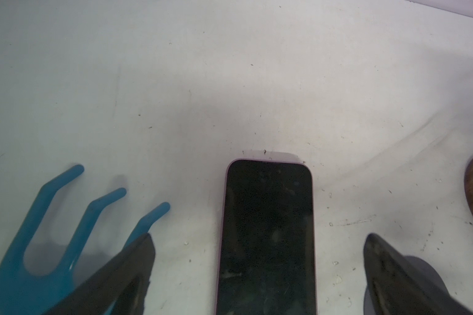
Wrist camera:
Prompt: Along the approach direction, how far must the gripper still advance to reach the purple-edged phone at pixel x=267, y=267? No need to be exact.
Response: ~3 centimeters

